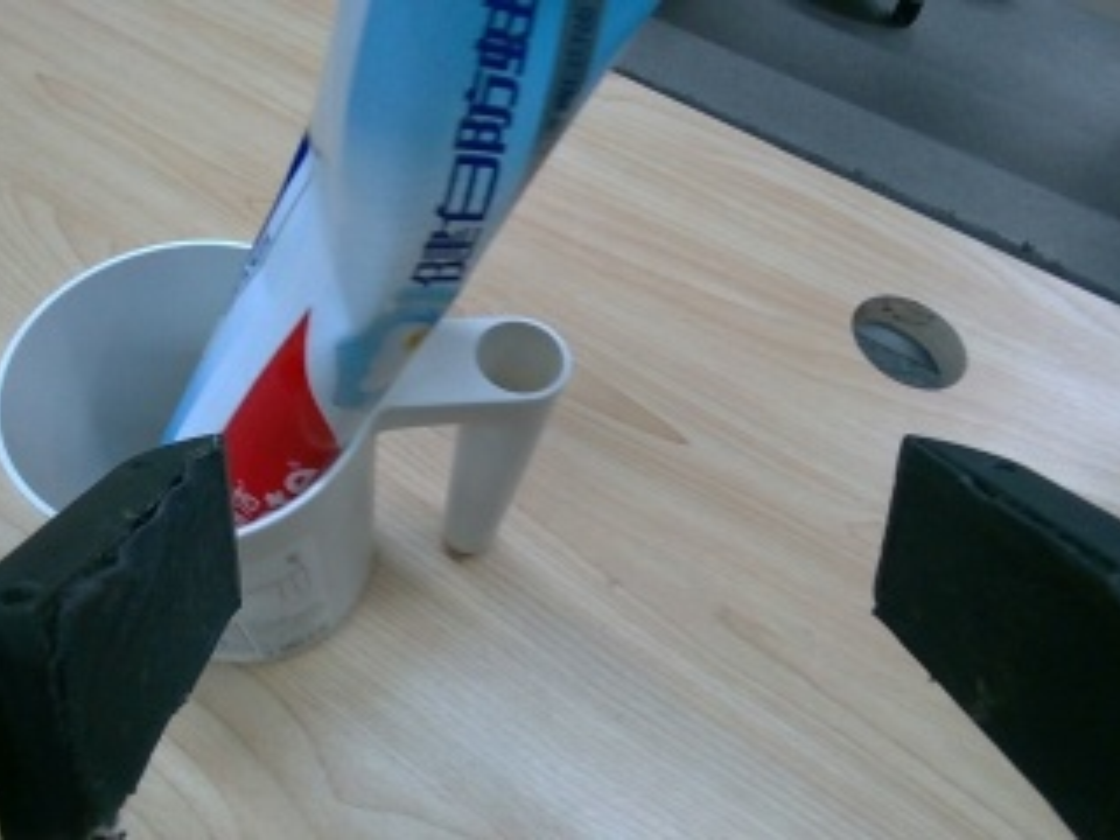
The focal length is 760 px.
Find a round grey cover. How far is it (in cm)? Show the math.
Pixel: (911, 341)
Edge pixels: (856, 316), (965, 370)
Apparent size = √((965 - 856)² + (370 - 316)²) = 122 px
Actual size ≈ 4.9 cm
Distance = focal length × actual size / apparent size = 760 × 4.9 / 122 = 30.5 cm
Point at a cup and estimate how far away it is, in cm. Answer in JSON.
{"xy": [306, 575], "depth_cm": 17.1}
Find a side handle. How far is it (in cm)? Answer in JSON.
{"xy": [498, 376], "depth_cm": 17.3}
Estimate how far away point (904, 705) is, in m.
0.234
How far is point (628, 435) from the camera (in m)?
0.276
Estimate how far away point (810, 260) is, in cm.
33.8
